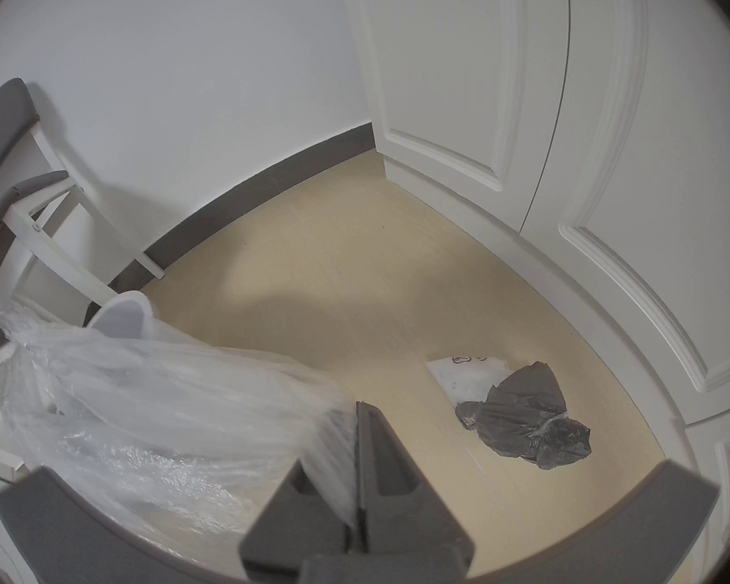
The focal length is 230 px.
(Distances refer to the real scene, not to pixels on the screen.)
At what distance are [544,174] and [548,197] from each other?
0.030m

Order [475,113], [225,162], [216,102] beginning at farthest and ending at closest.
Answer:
[225,162]
[216,102]
[475,113]

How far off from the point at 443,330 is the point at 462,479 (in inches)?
8.45

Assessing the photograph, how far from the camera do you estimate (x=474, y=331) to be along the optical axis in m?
0.333

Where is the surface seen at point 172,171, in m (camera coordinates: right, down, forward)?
(-0.503, -0.320, 0.430)

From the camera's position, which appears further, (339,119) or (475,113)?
(339,119)

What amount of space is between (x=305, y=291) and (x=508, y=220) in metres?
0.373

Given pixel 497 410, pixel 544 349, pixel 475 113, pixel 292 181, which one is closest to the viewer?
pixel 497 410

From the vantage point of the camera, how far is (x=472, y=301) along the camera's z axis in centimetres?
36.1

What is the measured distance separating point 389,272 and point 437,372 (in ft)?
0.672

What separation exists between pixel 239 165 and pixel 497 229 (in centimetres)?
65.6

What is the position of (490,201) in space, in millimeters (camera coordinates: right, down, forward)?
(201, -142, 322)

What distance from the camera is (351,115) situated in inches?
23.53

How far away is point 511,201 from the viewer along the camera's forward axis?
287 millimetres

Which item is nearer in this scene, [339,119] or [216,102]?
[216,102]

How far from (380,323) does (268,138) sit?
58.2cm

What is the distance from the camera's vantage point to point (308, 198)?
1.999ft

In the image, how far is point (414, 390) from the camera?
0.303m

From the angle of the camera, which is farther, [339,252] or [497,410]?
[339,252]

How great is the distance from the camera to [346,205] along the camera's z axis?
0.554 meters

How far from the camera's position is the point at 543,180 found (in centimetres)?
22.2

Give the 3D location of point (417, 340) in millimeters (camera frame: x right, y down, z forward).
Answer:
(82, 74, 342)

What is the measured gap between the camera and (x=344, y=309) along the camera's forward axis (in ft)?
1.289
